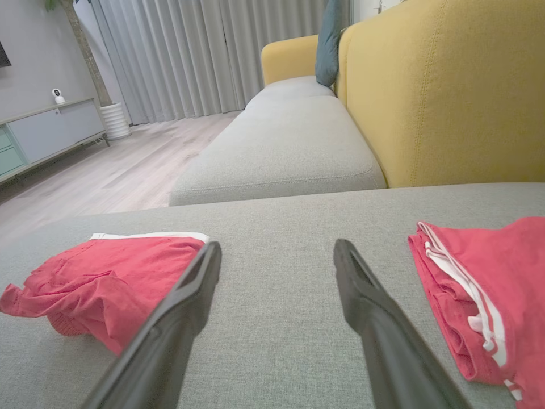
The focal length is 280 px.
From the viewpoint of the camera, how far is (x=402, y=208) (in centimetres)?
40.2

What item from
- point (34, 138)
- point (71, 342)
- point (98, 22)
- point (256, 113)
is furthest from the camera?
point (98, 22)

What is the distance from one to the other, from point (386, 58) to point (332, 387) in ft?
2.379

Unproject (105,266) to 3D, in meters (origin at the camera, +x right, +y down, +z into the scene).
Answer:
(-0.181, 0.067, 0.297)

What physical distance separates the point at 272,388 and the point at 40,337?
266 mm

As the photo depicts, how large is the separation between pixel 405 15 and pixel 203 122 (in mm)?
3061

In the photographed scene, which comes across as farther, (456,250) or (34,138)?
(34,138)

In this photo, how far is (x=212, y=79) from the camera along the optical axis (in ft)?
12.101

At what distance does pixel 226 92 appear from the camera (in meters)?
3.750

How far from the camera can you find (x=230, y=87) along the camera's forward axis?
372.1cm

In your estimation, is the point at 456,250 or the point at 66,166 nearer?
the point at 456,250

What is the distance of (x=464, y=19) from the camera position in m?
0.453

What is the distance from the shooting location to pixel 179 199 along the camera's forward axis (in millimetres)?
719

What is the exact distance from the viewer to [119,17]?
11.410 ft

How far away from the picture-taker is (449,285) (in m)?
0.243

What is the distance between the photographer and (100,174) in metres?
2.161

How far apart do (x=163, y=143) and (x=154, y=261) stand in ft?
8.911

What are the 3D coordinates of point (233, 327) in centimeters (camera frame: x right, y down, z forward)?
(-3.7, 11.7, 25.7)

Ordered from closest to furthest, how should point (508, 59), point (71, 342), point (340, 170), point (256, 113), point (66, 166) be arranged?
1. point (71, 342)
2. point (508, 59)
3. point (340, 170)
4. point (256, 113)
5. point (66, 166)

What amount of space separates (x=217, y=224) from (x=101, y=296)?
0.228 meters

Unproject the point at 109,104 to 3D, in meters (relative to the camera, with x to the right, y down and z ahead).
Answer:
(-1.874, -1.146, 3.285)

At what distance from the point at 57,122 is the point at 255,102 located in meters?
1.876

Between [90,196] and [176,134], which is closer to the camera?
[90,196]
